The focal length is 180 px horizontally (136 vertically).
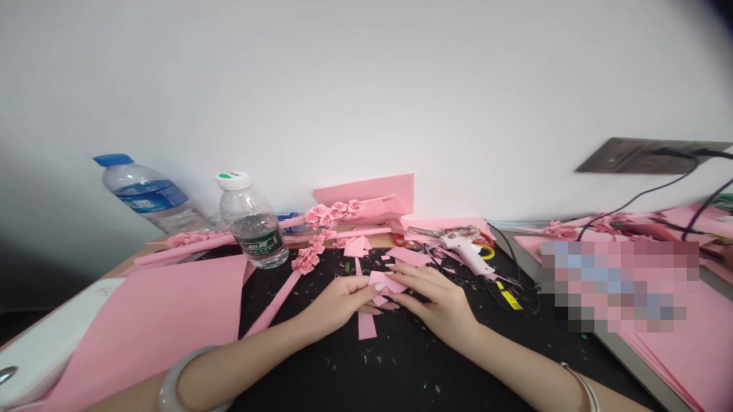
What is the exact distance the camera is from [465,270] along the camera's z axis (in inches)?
13.64

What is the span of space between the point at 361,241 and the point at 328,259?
81mm

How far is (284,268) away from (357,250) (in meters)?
0.140

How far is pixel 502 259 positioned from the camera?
1.226 ft

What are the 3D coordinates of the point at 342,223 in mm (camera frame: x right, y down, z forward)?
(-60, 56, 446)

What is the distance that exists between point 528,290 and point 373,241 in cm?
28.7

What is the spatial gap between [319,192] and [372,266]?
0.219 meters

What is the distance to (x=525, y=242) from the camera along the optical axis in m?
0.404

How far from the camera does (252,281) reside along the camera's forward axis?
0.302 m

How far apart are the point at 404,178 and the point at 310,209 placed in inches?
8.04

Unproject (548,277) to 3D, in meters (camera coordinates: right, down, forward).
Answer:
(0.345, 0.180, 0.343)

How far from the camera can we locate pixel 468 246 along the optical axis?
13.95 inches

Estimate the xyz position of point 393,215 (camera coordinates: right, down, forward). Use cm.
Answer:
(5.8, 2.6, 38.9)

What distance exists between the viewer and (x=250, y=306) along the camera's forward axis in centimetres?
26.6

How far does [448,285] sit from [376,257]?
162 millimetres

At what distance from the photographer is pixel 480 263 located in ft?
1.060

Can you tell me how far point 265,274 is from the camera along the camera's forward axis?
1.037 ft

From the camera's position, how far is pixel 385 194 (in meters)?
0.389
